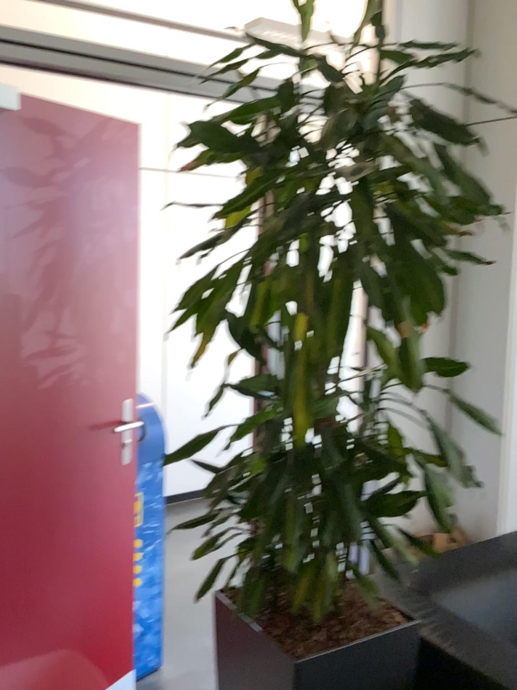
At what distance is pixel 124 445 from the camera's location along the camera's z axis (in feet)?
8.81

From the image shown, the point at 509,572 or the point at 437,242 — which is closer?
the point at 437,242

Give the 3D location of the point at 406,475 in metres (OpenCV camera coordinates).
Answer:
(0.37, 0.33, 1.87)

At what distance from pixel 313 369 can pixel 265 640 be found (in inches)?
27.5

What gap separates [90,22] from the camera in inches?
159

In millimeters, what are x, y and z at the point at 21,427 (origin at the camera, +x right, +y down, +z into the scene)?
(-719, 251, 2224)

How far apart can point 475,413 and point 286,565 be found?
4.31 feet

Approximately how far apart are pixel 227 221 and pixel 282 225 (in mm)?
156

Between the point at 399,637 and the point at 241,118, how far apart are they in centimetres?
134

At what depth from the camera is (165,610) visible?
3453 mm

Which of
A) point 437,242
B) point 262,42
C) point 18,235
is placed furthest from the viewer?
point 18,235

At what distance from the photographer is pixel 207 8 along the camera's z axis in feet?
14.7

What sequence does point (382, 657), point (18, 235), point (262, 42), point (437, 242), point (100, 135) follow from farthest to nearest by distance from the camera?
point (100, 135) → point (18, 235) → point (382, 657) → point (262, 42) → point (437, 242)

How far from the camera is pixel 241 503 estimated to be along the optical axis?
1671 millimetres

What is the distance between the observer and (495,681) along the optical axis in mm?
1803

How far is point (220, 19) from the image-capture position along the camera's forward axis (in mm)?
4550

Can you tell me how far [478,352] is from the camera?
2744 millimetres

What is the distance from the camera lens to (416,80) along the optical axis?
8.43ft

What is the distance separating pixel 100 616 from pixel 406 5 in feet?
7.91

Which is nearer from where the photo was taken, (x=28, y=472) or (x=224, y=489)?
(x=224, y=489)

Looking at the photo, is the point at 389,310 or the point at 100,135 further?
the point at 100,135

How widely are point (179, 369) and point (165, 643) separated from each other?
1.86m

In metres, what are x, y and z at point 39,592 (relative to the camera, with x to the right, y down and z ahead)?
(-0.70, 0.79, 2.35)
